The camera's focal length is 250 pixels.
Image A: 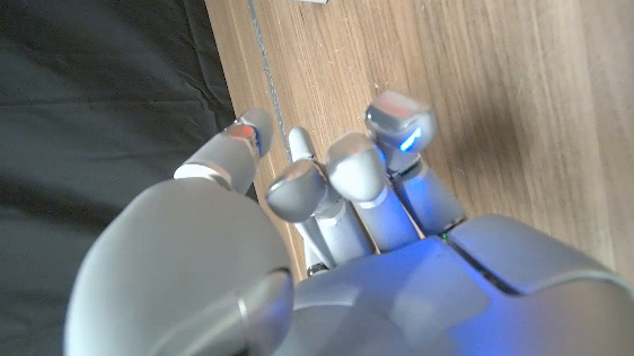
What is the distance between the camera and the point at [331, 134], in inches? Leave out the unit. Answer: 12.2
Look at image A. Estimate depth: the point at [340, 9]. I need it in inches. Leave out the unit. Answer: 10.0
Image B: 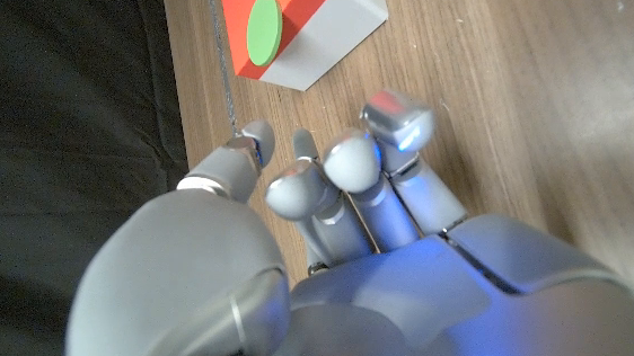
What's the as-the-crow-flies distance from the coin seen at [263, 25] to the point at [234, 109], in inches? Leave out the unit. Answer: 10.3
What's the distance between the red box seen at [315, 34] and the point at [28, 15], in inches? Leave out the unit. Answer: 26.1
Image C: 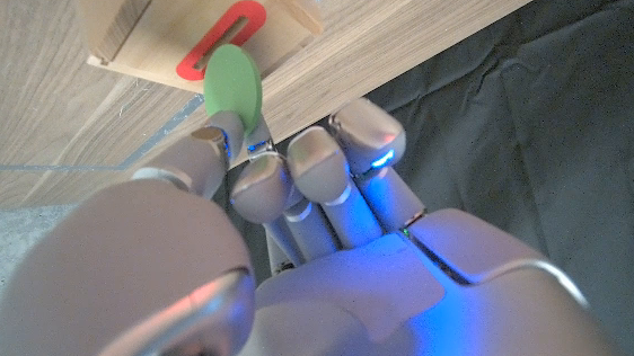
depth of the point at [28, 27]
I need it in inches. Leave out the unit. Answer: 8.3
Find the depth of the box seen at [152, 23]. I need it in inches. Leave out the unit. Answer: 5.2
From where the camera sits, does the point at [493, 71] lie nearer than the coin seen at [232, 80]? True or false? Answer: False.
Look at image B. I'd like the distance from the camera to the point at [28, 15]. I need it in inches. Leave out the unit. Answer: 20.8
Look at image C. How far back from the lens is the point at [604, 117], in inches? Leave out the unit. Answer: 13.3
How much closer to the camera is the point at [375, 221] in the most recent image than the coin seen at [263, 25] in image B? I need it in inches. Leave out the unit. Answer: 4.3
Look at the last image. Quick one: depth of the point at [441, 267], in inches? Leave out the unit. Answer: 2.6
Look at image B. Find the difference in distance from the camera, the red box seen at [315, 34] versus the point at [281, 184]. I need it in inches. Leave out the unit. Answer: 5.4
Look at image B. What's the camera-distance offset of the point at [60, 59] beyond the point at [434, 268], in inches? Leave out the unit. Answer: 18.6
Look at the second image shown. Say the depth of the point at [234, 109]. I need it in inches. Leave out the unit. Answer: 17.6
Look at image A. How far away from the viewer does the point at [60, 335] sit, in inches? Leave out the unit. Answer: 19.3
